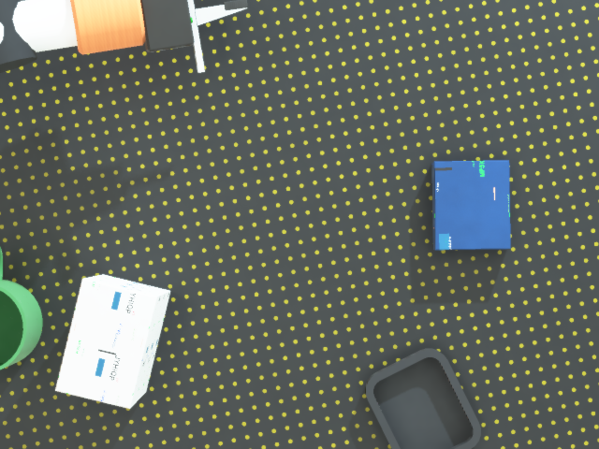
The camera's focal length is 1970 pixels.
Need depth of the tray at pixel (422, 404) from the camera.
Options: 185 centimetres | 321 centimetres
185 centimetres
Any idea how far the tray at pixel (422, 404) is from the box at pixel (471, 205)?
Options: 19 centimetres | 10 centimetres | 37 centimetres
19 centimetres
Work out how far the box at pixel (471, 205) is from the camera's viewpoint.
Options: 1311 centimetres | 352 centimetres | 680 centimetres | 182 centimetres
182 centimetres
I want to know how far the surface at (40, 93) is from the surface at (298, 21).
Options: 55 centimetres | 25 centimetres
25 centimetres
